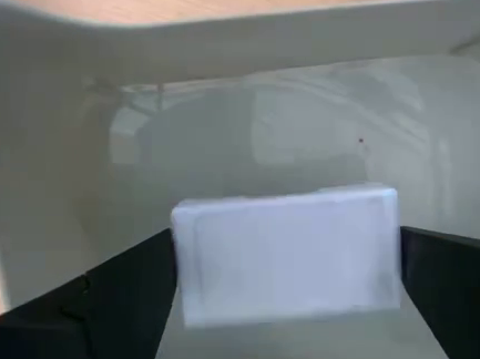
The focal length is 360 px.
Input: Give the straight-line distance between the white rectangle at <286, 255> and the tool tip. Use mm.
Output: 10mm
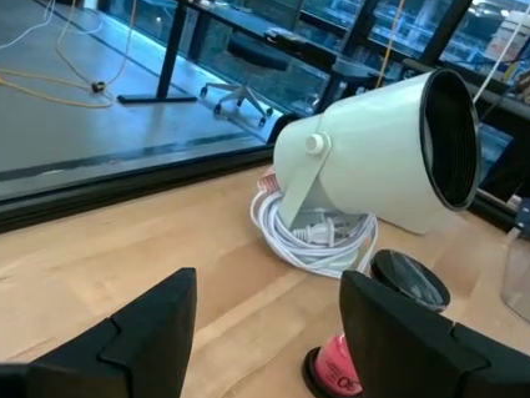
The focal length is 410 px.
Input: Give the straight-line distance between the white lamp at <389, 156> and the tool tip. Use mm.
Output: 223mm
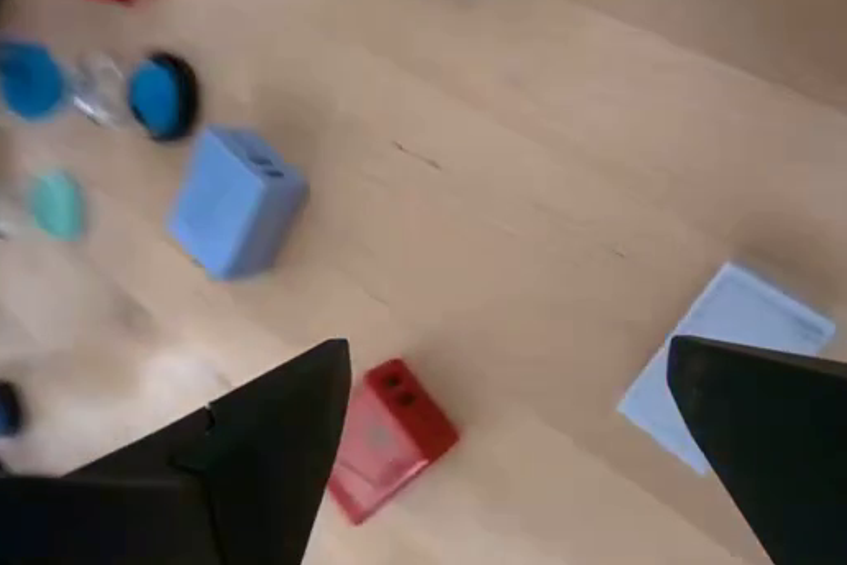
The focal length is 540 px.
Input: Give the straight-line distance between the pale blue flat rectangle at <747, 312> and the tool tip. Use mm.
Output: 100mm
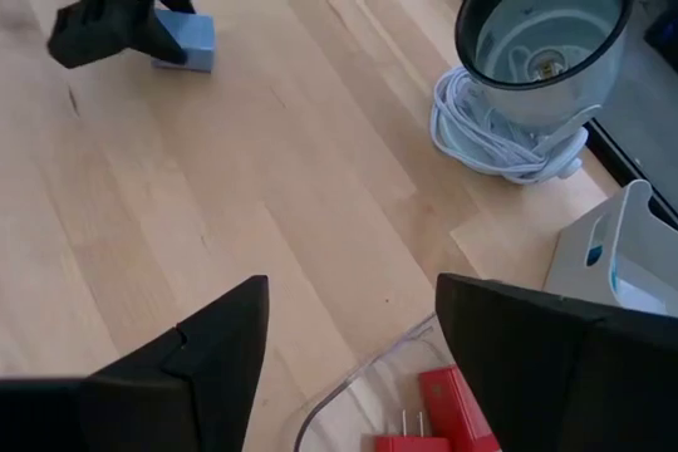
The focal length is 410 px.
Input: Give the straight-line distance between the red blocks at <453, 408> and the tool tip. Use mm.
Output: 208mm
